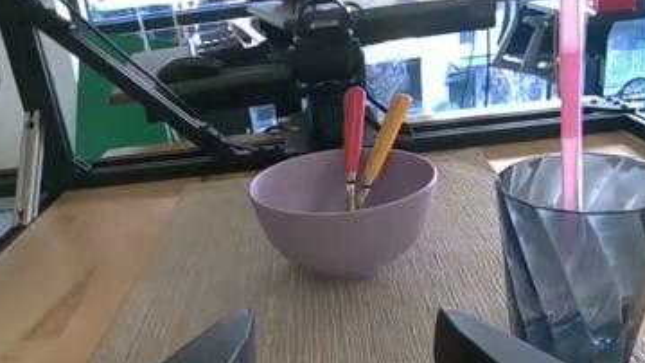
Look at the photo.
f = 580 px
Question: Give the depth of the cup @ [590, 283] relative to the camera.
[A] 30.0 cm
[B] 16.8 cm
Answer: [A] 30.0 cm

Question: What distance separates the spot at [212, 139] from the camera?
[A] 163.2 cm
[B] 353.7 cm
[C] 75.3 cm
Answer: [C] 75.3 cm

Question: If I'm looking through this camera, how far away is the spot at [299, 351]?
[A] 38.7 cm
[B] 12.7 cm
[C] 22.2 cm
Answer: [A] 38.7 cm

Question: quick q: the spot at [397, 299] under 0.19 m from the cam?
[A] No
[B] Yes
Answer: [A] No

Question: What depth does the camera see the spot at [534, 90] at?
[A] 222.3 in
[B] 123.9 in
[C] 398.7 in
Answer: [B] 123.9 in

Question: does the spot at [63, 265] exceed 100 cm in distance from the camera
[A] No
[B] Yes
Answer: [A] No

